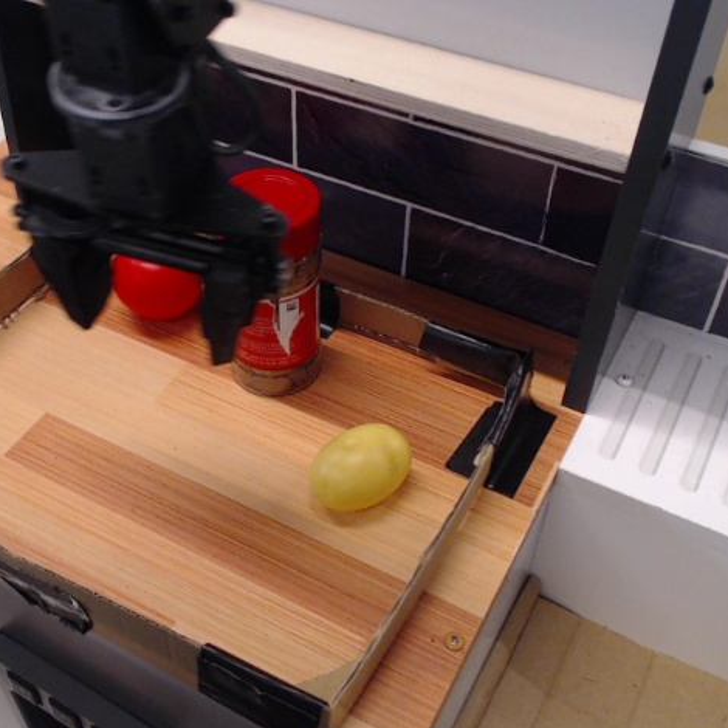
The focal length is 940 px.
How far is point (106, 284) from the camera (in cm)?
37.3
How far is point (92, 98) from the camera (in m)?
0.271
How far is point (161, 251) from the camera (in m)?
0.326
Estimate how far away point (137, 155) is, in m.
0.285
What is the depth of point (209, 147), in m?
0.327
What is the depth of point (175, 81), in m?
0.276
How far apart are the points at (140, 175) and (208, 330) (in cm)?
6.7
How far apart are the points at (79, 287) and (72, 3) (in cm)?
12.2
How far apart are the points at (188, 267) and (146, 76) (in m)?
0.076
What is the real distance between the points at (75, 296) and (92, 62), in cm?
10.7
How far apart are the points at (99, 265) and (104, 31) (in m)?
0.124
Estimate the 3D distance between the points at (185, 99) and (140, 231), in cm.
5.2
